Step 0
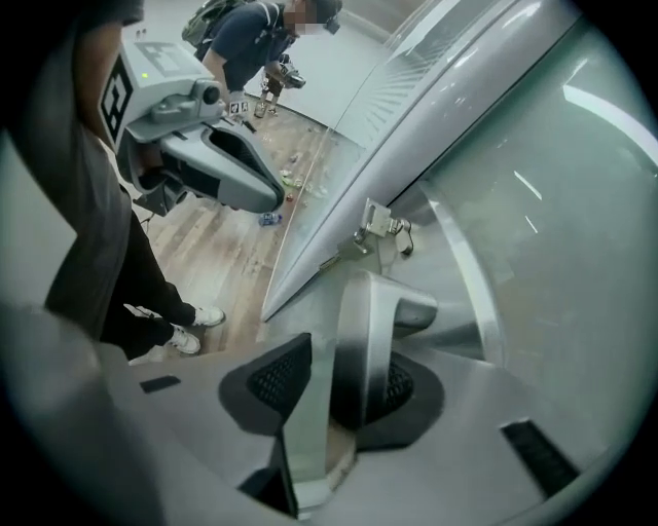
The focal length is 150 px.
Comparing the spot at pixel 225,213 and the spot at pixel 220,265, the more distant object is the spot at pixel 225,213.
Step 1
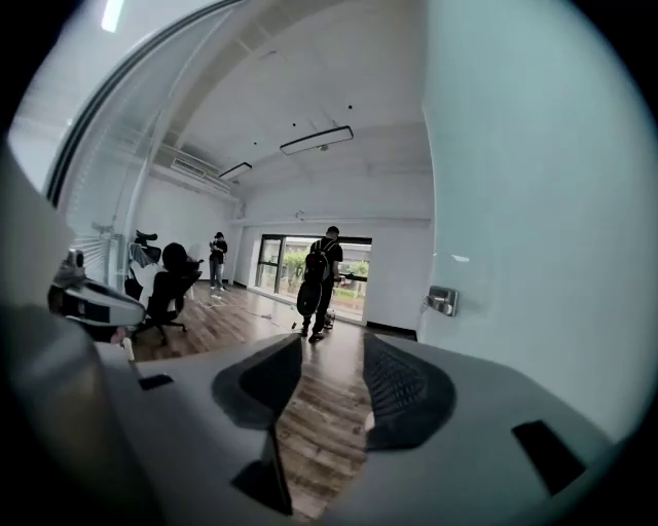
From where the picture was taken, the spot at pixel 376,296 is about 290.7 cm away.
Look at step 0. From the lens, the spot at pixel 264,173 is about 12.1 cm away.
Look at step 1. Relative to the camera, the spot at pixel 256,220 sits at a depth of 398.2 cm.
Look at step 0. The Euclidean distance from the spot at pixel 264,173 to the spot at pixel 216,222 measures 130.0 cm.
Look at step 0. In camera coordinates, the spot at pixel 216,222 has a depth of 107.4 cm.
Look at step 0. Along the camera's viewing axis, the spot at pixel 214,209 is 111.0 cm out.
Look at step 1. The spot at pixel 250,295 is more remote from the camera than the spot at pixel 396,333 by 131.9 cm.
